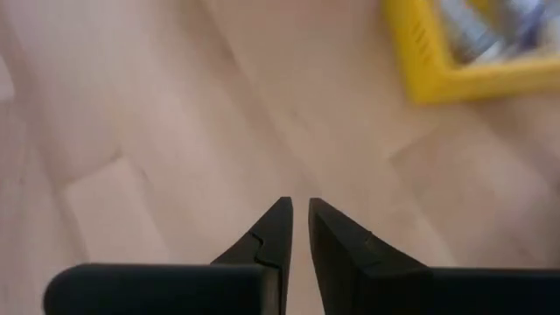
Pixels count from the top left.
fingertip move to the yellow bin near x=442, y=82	7 cm right / 4 cm up / 5 cm forward
